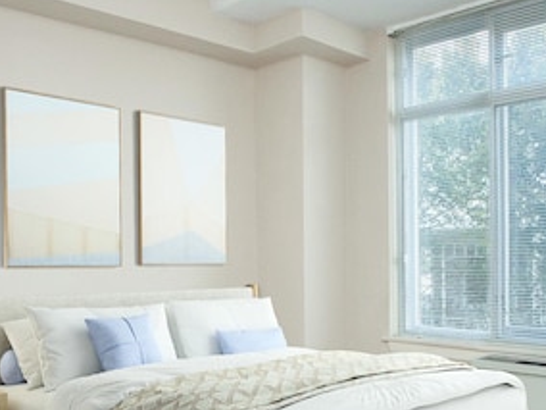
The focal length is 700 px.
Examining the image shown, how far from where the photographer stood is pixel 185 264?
456 centimetres

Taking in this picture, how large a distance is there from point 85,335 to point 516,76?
2.82 metres

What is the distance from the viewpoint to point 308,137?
4756mm

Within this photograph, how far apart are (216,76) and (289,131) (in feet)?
1.97

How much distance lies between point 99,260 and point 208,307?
2.32 feet

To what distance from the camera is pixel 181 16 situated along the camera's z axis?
4.40 meters

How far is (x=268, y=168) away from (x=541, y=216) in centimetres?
190

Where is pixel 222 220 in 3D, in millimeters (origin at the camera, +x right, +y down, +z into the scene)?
(-328, 111, 4752)

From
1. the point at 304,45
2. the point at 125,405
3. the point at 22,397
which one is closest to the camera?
the point at 125,405

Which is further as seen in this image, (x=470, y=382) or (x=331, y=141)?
(x=331, y=141)

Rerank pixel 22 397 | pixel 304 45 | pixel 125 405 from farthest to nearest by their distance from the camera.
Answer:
pixel 304 45
pixel 22 397
pixel 125 405

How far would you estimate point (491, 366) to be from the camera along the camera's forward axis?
3.83 m

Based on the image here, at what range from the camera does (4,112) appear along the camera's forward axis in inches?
153

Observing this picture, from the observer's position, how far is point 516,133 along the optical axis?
412 centimetres

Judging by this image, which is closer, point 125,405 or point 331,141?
point 125,405

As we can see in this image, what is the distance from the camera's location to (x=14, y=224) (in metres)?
3.87

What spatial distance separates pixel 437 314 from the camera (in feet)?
14.7

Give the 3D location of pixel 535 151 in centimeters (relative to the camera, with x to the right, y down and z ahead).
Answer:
(154, -32, 401)

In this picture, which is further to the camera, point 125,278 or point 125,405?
point 125,278

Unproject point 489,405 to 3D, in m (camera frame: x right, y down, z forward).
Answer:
(0.93, 0.86, 2.85)

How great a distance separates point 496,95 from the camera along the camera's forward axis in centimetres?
422

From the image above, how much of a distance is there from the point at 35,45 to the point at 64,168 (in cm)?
66

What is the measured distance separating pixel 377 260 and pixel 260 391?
2416mm
